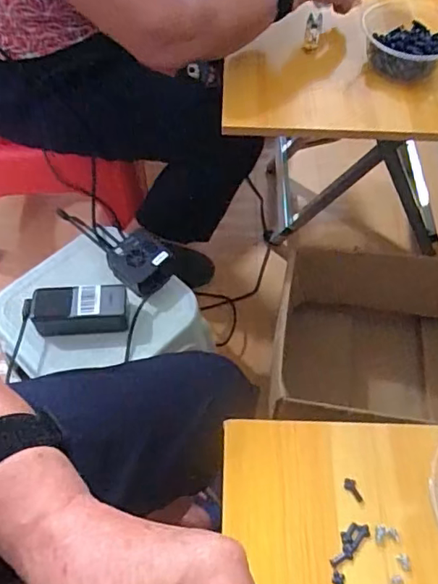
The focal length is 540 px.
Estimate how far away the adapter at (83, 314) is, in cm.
78.5
